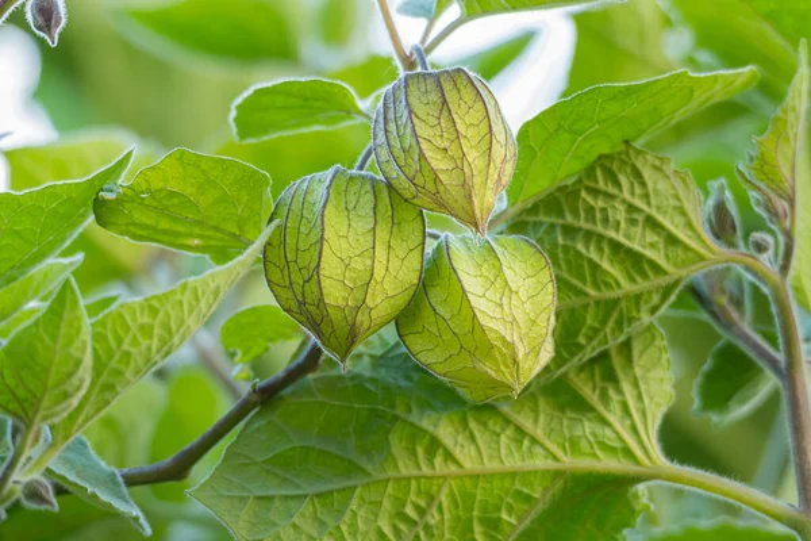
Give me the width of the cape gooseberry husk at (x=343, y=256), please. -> 3.2 centimetres
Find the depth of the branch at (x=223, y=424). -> It's roughly 33.2 centimetres from the lens.
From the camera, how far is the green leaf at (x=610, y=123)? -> 34.4 centimetres from the camera.
